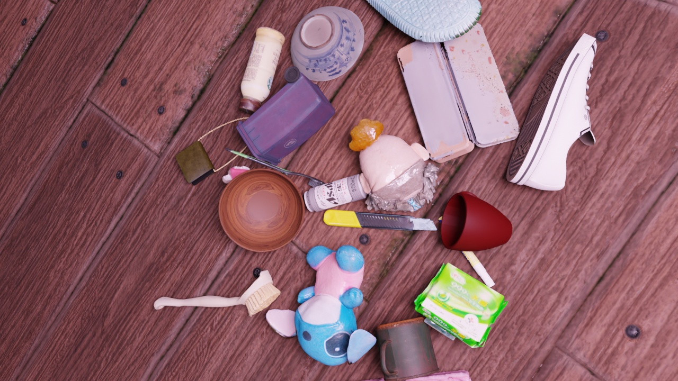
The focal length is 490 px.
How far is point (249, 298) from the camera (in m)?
0.862
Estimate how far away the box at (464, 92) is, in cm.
81.0
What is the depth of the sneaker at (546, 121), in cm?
72.6
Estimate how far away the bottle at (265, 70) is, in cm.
93.6
